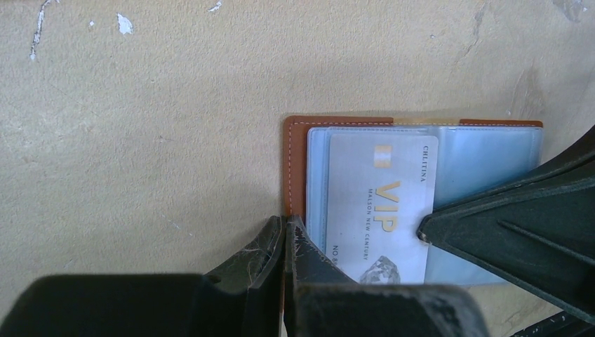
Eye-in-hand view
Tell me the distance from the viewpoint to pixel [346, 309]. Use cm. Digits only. 3.1
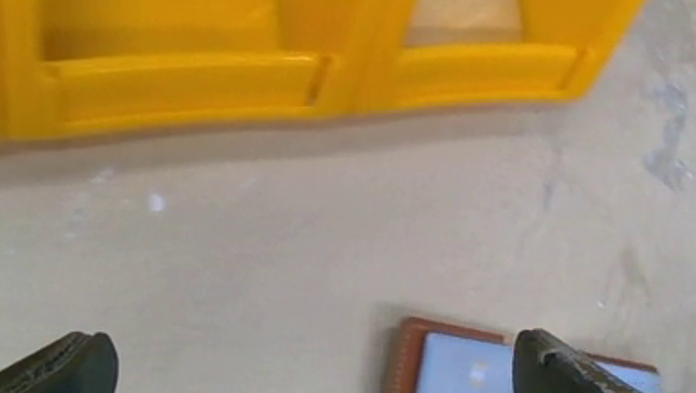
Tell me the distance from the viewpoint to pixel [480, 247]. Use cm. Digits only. 35.3
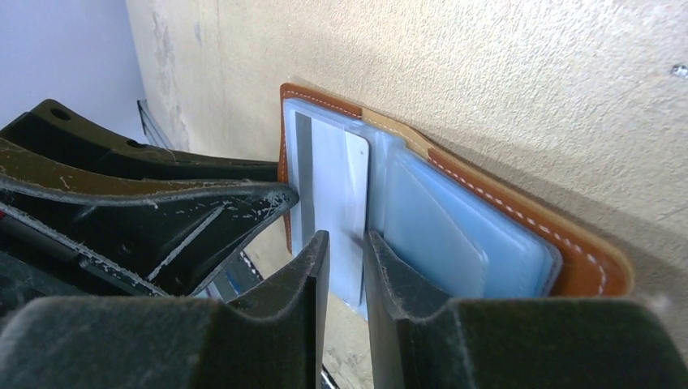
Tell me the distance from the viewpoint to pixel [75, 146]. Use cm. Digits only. 16.0
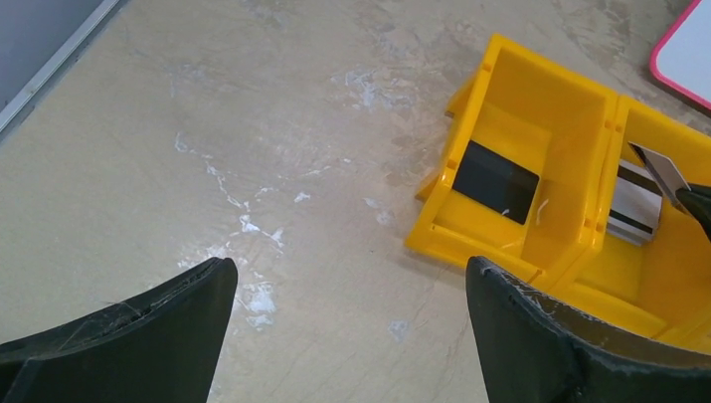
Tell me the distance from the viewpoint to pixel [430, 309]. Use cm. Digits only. 35.3
